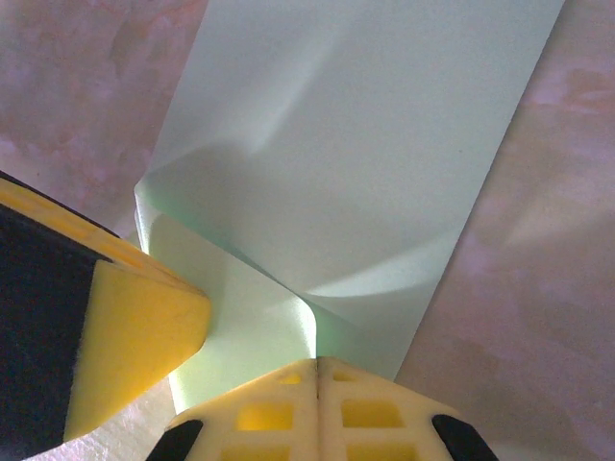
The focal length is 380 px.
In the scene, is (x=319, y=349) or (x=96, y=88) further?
(x=96, y=88)

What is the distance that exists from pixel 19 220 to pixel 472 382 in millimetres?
96

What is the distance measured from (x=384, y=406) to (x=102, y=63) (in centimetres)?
15.0

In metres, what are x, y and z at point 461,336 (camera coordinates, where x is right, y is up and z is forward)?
(0.035, -0.024, 0.085)

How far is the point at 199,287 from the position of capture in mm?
114

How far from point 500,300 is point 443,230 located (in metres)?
0.02

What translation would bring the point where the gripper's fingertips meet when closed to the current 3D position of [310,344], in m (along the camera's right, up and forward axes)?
(-0.002, 0.007, 0.006)

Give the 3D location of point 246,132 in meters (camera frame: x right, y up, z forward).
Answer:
(-0.019, 0.029, 0.111)

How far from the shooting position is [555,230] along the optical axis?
0.08m

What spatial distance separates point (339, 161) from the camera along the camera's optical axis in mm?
99

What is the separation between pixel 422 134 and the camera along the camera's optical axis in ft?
0.30

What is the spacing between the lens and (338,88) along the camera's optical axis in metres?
0.10

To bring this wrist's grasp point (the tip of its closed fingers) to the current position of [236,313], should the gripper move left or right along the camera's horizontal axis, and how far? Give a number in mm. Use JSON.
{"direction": "left", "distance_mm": 23}

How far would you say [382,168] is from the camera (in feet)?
0.31

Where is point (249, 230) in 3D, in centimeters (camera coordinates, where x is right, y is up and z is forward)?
(-1.8, 0.0, 10.9)

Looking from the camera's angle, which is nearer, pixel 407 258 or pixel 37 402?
pixel 37 402

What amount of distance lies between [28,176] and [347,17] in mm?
140

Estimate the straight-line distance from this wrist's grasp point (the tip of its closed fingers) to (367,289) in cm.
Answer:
2.5

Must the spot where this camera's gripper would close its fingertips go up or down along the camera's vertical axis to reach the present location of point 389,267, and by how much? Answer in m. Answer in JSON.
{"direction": "up", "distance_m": 0.028}

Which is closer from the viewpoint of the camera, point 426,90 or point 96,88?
point 426,90

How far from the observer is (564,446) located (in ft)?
0.25

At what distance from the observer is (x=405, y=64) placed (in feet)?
0.31

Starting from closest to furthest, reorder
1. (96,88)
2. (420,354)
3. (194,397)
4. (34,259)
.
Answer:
(34,259) → (420,354) → (194,397) → (96,88)

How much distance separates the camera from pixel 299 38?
10.7 centimetres

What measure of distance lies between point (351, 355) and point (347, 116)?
62 mm

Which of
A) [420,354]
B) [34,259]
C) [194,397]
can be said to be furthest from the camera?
[194,397]

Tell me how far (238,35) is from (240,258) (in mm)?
69
